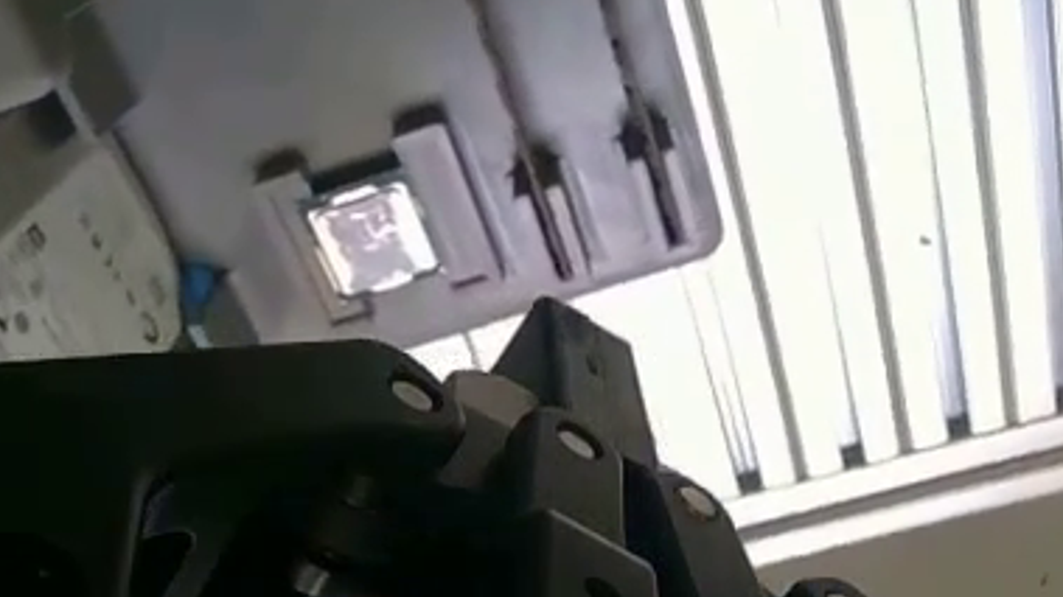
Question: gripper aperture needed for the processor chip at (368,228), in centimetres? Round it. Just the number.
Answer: 4

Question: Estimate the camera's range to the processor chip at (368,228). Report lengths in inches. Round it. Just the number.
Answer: 14

